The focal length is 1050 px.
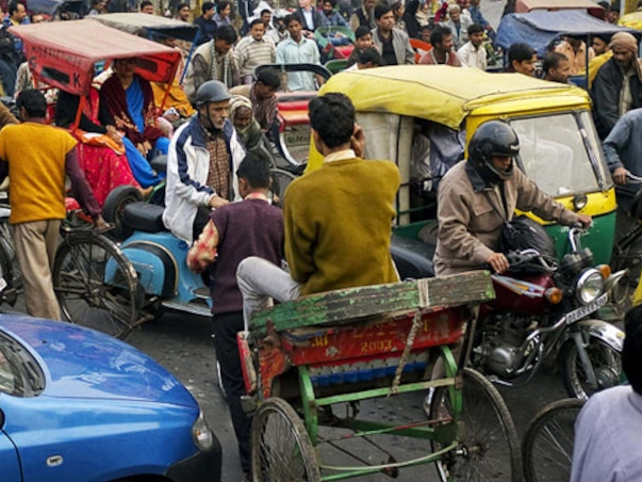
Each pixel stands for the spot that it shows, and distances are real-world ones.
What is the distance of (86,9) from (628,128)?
51.8ft

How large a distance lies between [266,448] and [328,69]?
966cm

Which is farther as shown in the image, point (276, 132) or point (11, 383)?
point (276, 132)

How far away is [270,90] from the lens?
9.75 metres

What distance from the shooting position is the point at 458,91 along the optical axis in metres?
6.86

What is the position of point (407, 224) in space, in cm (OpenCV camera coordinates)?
(58, -11, 717)

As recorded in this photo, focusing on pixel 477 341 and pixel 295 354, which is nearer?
pixel 295 354

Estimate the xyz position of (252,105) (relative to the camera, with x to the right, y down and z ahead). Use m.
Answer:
(-0.65, -1.30, 10.03)

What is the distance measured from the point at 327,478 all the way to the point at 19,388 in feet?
4.34

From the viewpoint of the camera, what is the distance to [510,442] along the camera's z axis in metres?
4.62

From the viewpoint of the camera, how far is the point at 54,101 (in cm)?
951

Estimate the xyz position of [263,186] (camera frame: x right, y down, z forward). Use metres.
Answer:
(-0.28, -0.27, 5.17)

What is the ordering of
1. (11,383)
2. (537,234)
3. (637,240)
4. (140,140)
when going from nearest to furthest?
(11,383) → (537,234) → (637,240) → (140,140)

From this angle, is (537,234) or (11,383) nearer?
(11,383)

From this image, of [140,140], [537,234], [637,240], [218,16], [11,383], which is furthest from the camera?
[218,16]

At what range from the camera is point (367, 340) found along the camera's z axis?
4461 mm

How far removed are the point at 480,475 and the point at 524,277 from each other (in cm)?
131

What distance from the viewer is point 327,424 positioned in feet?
16.0

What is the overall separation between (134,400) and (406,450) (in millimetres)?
2149

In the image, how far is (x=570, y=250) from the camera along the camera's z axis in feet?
21.2

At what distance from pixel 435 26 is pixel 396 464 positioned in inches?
414

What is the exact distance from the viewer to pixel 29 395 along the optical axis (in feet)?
13.3

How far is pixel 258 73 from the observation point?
9793mm
